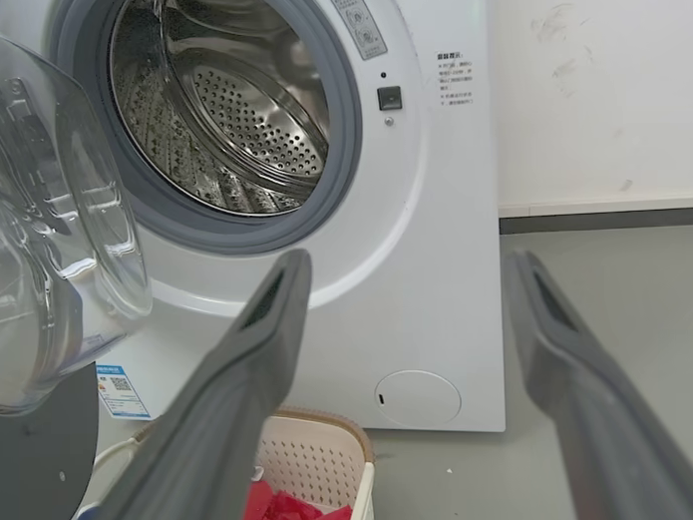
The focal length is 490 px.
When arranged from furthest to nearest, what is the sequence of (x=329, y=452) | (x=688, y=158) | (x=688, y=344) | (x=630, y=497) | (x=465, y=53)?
(x=688, y=158) → (x=688, y=344) → (x=329, y=452) → (x=465, y=53) → (x=630, y=497)

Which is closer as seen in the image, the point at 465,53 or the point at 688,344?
the point at 465,53

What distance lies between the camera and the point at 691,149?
3.059 ft

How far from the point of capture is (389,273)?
1.804 feet

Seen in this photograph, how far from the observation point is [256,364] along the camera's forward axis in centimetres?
8.8

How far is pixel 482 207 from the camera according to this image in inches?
18.96

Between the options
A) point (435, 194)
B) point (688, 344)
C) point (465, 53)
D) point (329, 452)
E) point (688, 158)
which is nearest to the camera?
point (465, 53)

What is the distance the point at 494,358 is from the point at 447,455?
0.179 m

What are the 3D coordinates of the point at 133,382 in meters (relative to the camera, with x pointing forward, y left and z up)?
(0.761, 0.309, -0.178)

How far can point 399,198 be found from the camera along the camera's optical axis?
1.690 feet

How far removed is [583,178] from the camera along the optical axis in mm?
1023

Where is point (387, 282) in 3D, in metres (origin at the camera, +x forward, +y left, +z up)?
(0.558, -0.045, -0.026)

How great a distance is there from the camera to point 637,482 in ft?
0.206

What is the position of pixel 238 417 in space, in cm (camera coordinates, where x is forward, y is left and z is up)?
(8.0, 1.7, -2.5)

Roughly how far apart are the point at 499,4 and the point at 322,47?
2.000 ft

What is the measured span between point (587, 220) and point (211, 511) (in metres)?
1.151

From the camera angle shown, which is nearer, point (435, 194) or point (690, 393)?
point (435, 194)

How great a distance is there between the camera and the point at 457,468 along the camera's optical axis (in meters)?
0.658

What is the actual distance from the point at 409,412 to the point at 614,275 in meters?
0.540

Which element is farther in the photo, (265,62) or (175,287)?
(265,62)

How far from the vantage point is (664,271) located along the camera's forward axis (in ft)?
2.952

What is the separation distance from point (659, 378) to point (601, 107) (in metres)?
0.544

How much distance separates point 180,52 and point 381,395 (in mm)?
681
